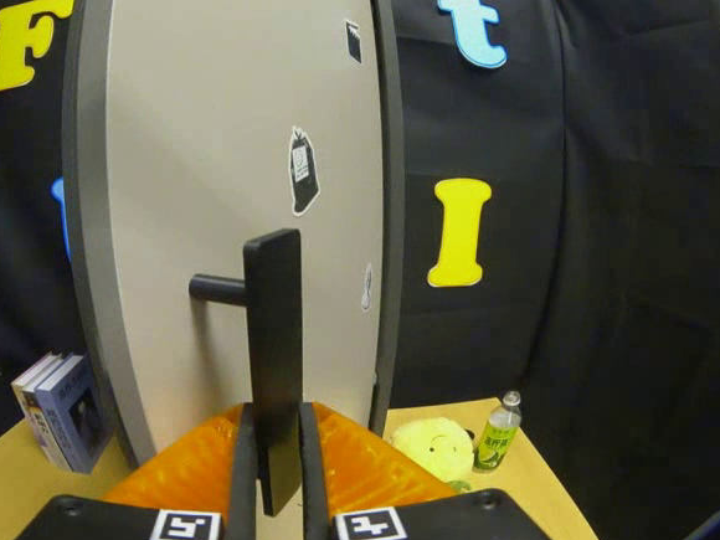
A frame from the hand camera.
Query: What is the depth value of the round yellow plush toy at 435,450? (Unit: metres)
Result: 0.64
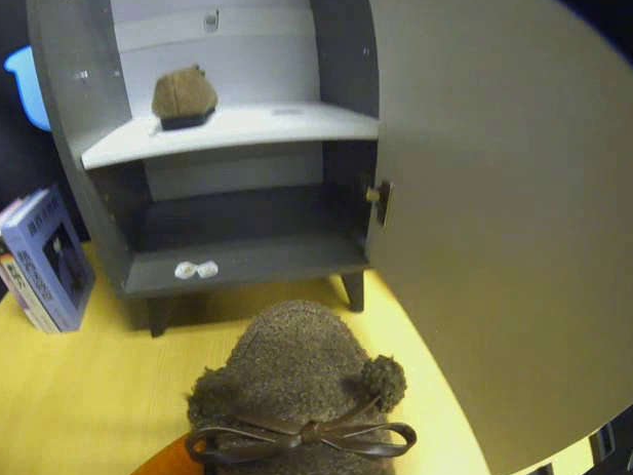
Query: What is the depth value of the books at 40,260? (Unit: metres)
Result: 0.37
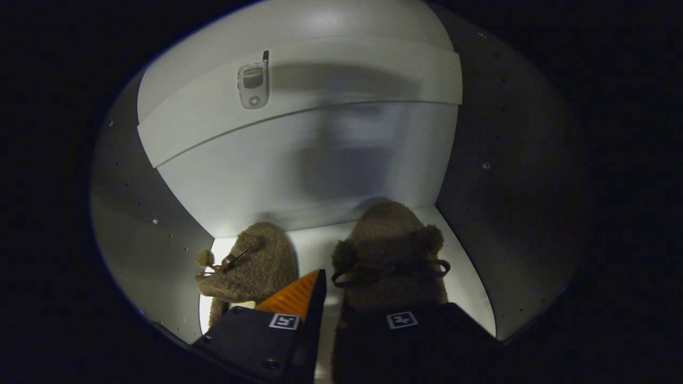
Query: What is the depth value of pixel 275,161? (Unit: metres)
Result: 0.15
